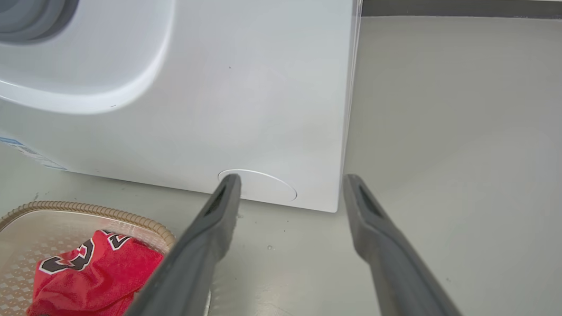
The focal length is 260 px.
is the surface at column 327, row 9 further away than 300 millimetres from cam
nope
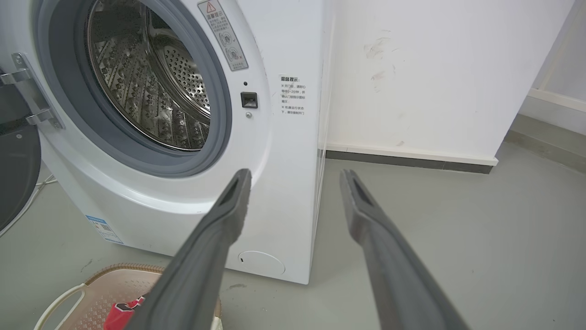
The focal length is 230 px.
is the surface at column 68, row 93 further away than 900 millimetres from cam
nope
